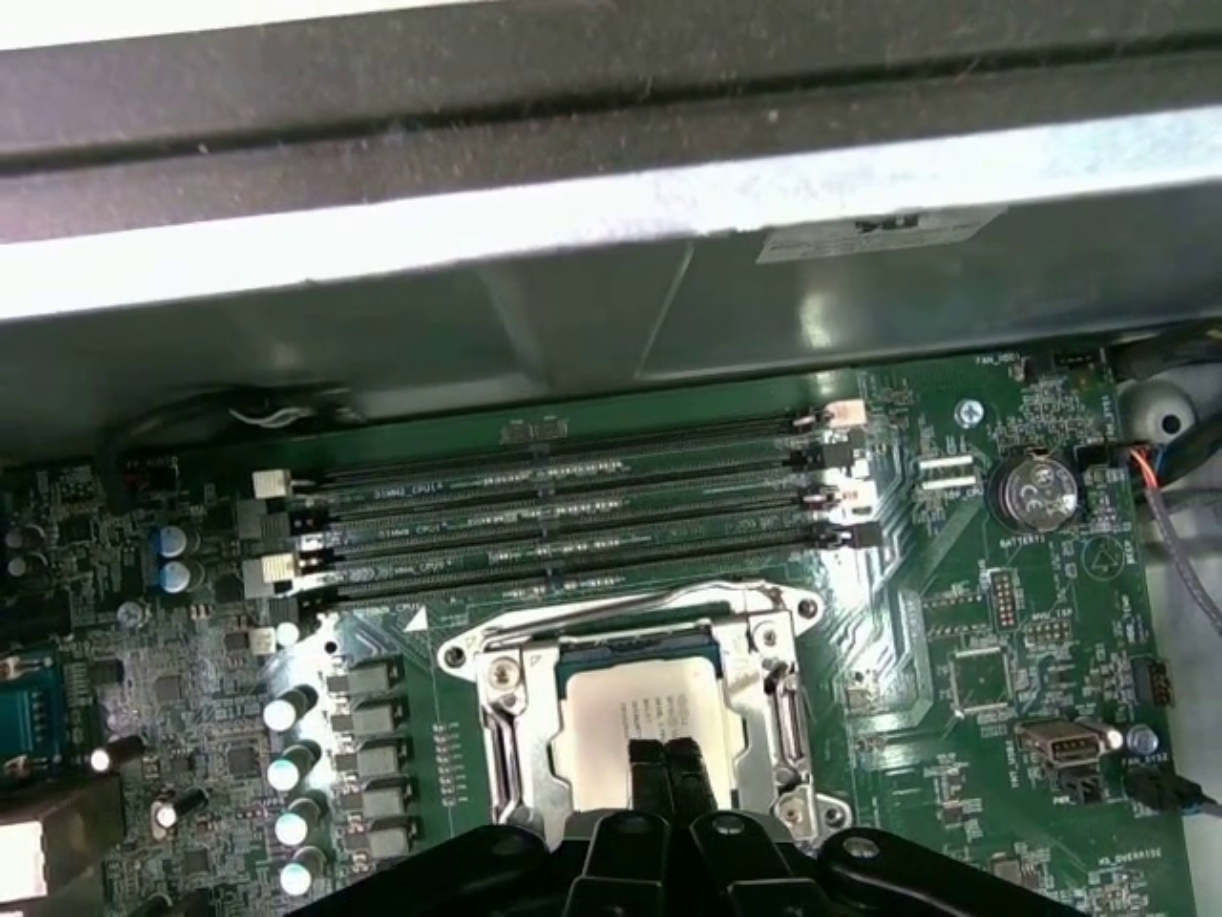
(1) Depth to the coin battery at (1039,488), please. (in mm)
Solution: I'd say 201 mm.
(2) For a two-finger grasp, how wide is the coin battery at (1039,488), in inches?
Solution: roughly 0.9 in
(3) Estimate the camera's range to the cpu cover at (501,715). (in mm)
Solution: I'd estimate 194 mm.
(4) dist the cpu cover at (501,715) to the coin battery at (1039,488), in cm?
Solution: Just about 15.4 cm.
